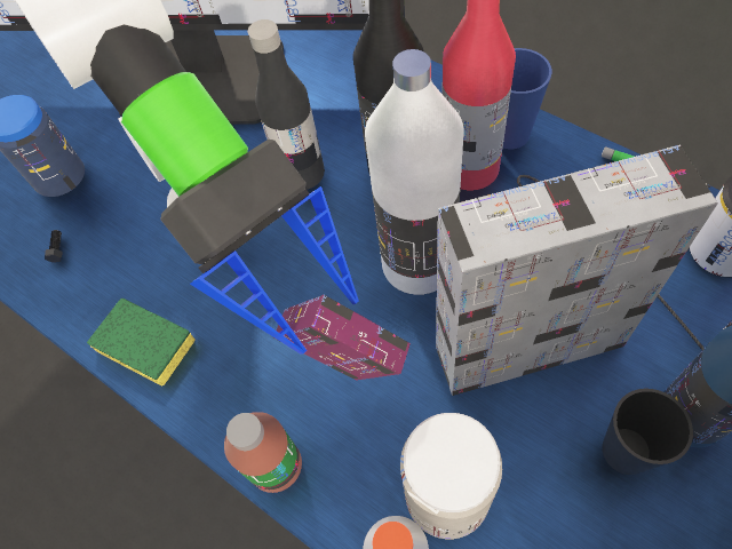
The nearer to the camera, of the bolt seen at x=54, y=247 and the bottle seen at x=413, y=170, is the bottle.
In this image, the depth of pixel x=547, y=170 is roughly 83.1 centimeters.
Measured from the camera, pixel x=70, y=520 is 134.1 centimeters away.
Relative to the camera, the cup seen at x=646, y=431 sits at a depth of 64.3 centimeters.
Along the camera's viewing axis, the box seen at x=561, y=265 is 49.3 centimeters out.
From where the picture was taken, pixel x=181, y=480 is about 136.0 centimeters away.
